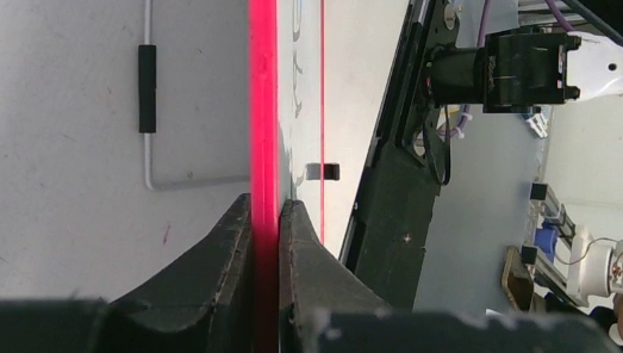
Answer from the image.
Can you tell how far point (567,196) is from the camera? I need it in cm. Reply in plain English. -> The depth of point (567,196) is 237.0 centimetres.
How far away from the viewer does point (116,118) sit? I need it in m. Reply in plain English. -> Along the camera's viewing axis, point (116,118) is 0.292 metres out.
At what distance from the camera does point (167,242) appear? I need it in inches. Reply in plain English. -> From the viewpoint of this photo, point (167,242) is 12.9 inches away.
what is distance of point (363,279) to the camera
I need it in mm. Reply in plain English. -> Seen from the camera, point (363,279) lies at a depth of 518 millimetres.
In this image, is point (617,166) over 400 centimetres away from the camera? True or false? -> false
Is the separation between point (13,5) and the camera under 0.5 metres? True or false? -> true
